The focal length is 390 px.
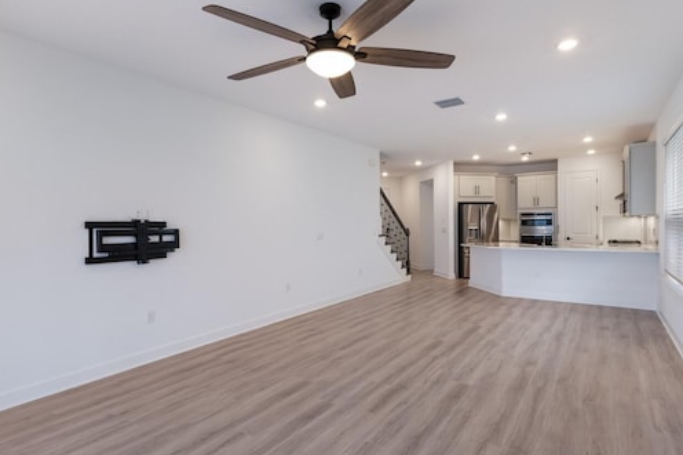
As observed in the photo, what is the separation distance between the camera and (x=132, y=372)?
3641mm

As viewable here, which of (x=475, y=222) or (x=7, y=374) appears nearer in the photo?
(x=7, y=374)

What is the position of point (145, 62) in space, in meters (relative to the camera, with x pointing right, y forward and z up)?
(-1.81, 3.62, 1.52)

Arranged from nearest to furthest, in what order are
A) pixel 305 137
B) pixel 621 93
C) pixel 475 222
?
1. pixel 621 93
2. pixel 305 137
3. pixel 475 222

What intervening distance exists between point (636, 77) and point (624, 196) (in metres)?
3.17

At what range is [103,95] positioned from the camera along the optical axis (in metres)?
3.63

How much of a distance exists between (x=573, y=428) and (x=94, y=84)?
471cm

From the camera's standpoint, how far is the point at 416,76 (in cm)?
393

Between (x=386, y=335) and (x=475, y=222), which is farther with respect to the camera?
(x=475, y=222)

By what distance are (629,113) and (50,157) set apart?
6699 mm

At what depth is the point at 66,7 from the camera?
8.88 feet

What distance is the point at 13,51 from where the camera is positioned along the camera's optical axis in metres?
3.09

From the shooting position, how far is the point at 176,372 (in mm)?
3620

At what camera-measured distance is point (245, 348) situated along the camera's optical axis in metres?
4.30

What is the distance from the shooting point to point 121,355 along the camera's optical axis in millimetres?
3706

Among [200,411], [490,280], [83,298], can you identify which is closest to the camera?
[200,411]

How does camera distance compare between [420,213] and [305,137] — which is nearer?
[305,137]

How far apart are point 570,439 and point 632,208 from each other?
15.5ft

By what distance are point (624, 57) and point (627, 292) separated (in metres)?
4.03

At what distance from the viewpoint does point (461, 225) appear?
9404mm

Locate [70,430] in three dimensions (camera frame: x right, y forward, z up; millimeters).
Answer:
(-1841, 2640, -1383)

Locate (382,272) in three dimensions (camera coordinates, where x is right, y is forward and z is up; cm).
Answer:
(84, 801, -92)

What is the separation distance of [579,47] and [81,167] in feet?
14.5
